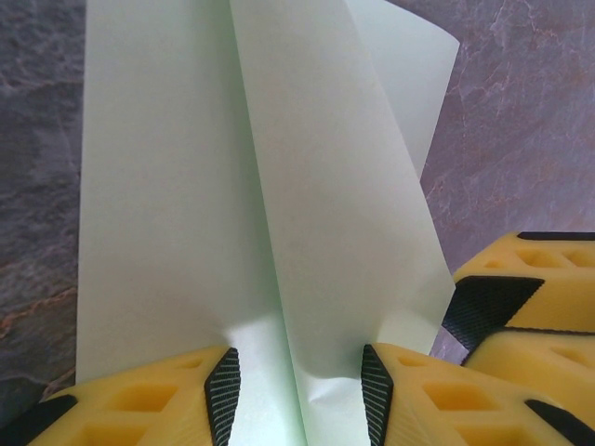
(1) I need the offset from my fingertips to the paper at column 178, row 276 along my own left/right, up/down and forward/back axes.
Solution: 2.5 centimetres left; 2.9 centimetres up; 0.6 centimetres back.
(2) how far do I still have to push forward to be even with the creased sheet at column 364, row 278
Solution: Around 1.5 centimetres.
(3) Using the camera on my hand, how far up or down is the creased sheet at column 364, row 278 from where I point?
Solution: 1.5 centimetres up.
(4) Is the creased sheet at column 364, row 278 to your left, gripper-wise? Reply YES or NO.
Solution: NO.
